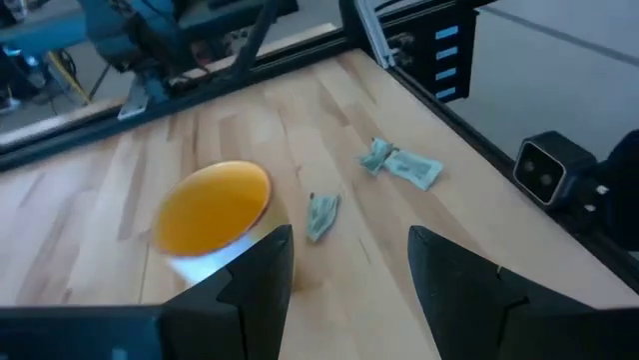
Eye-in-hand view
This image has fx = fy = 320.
At what distance from the camera does pixel (384, 298) appear? The depth is 25 cm.
closer to camera: pixel (621, 167) or pixel (493, 308)? Pixel (493, 308) is closest.
Now find how far pixel (121, 157) is from pixel (621, 167). Looks like 59 cm.
Could you tell me how far apart pixel (263, 91) and pixel (384, 298) really are? Approximately 42 cm.
